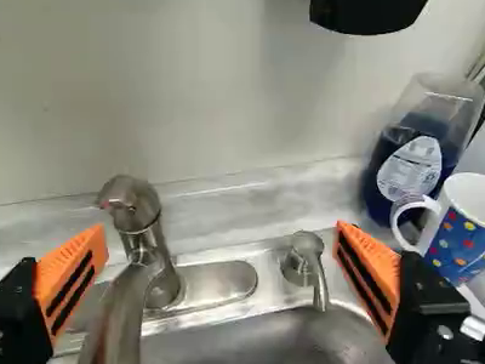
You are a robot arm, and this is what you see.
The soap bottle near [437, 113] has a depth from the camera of 30.6 cm.
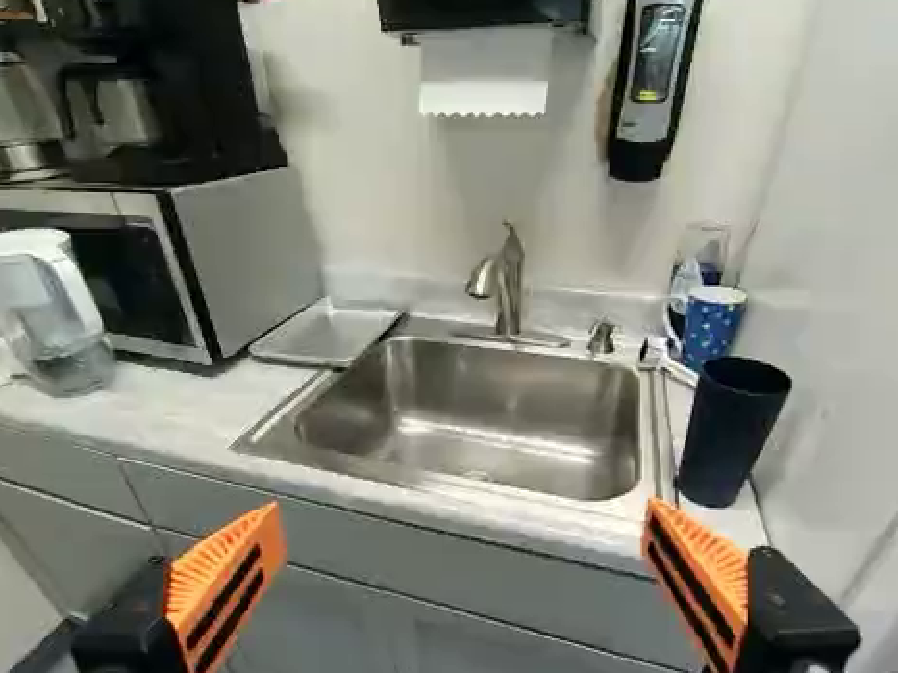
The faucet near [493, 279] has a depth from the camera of 72.4 cm.
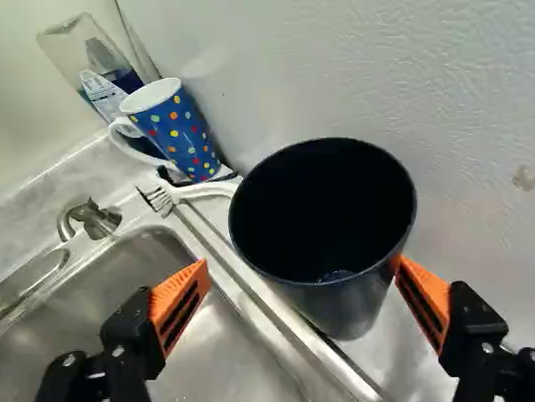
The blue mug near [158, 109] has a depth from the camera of 29.9 cm.
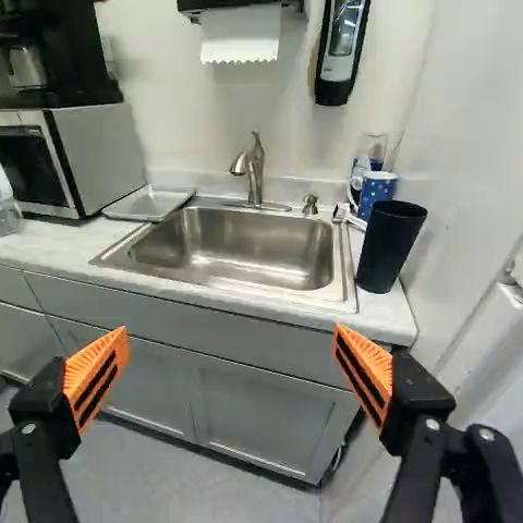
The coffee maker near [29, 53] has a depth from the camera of 70.6 cm.
